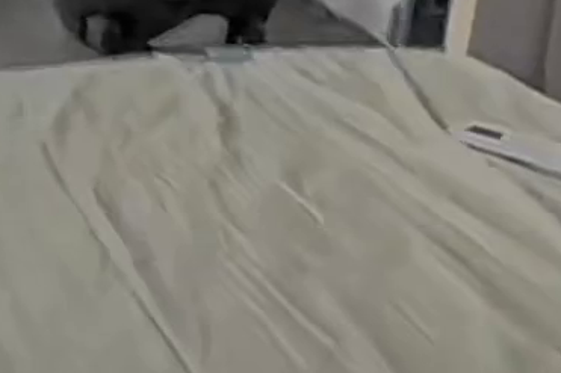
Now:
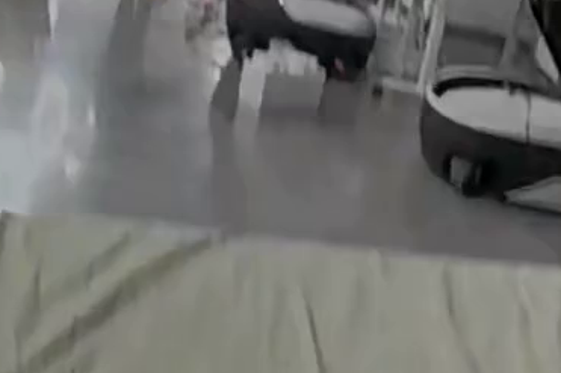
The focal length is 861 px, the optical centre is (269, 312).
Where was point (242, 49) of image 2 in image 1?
out of view
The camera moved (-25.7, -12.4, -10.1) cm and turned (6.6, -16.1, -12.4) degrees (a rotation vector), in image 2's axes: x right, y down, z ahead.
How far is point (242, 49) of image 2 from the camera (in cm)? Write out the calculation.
Same point in image 1: out of view, so can't triangulate
Depth by eye: about 379.6 cm
